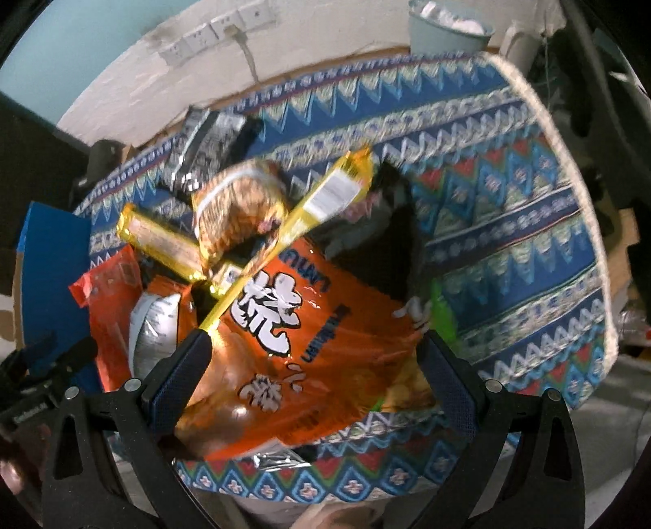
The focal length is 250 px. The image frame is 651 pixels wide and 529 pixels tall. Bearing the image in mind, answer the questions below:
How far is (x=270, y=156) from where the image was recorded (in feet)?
0.723

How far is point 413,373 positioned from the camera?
118 mm

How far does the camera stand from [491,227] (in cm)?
17.2

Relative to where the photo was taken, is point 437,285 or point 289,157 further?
point 289,157

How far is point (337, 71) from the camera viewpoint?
20.2 centimetres

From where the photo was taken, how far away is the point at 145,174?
0.243m

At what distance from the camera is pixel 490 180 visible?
17.4cm

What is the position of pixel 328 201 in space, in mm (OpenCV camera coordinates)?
(8, -37, 147)

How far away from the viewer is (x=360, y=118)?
20.7cm

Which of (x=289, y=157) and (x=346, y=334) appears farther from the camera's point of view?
(x=289, y=157)

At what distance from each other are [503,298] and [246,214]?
8.36 inches

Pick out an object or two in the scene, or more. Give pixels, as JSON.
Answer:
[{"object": "orange chip bag", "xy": [309, 346]}]

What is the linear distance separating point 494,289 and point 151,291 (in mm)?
301

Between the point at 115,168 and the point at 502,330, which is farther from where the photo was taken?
the point at 115,168

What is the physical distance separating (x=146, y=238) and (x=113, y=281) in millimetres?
65

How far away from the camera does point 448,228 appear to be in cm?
18.4

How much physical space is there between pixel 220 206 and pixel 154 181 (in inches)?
6.21

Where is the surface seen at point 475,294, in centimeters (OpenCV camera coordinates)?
(12.8, 2.4, 17.0)
